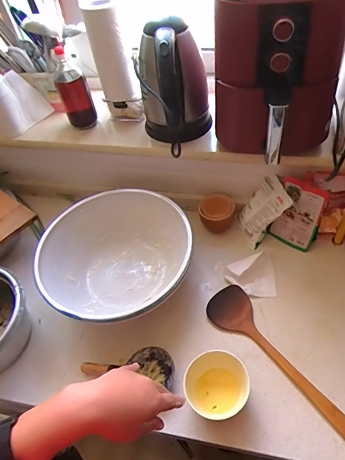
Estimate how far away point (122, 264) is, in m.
0.717
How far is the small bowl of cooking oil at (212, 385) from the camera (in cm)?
63.0
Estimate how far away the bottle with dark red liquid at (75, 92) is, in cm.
83.1
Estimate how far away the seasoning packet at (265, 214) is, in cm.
83.6
